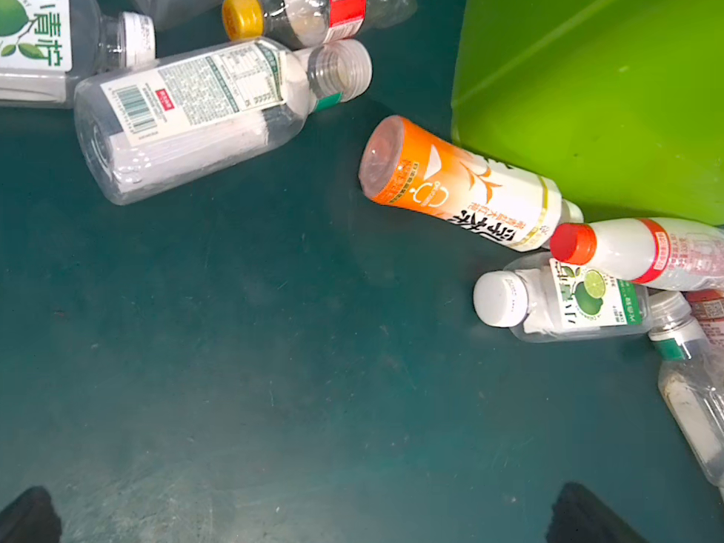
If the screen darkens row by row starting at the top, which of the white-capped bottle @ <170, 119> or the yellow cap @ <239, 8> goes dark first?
The yellow cap.
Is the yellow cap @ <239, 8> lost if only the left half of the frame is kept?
No.
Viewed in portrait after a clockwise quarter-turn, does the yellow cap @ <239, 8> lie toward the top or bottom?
Top.
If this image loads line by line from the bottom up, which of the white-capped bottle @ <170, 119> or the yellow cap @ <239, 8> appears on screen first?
The white-capped bottle.
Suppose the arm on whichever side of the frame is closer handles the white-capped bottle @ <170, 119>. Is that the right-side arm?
No.
